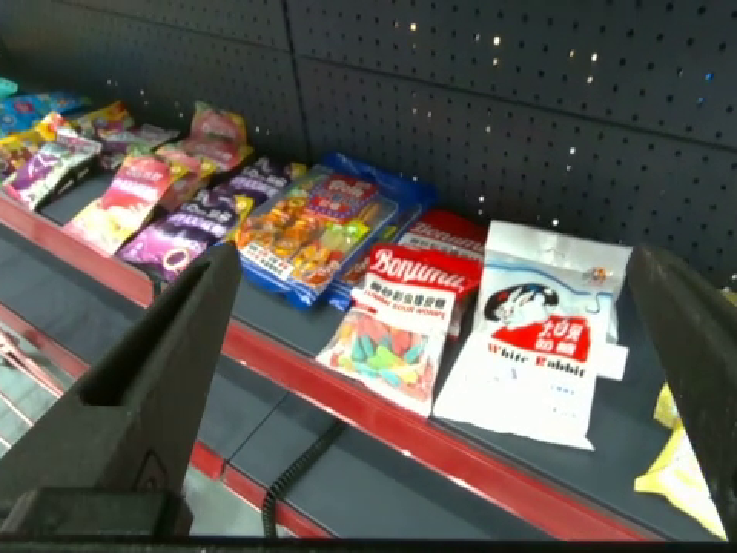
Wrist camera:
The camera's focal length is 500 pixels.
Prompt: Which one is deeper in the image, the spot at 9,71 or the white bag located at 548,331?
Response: The spot at 9,71.

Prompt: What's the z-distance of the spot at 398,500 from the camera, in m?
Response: 0.812 m.

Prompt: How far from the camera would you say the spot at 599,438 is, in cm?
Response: 44.0 cm.

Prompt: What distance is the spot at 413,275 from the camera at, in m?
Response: 0.534 m.

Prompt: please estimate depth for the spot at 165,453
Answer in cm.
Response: 8.8 cm.

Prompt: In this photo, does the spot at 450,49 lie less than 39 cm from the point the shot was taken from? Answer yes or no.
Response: No.

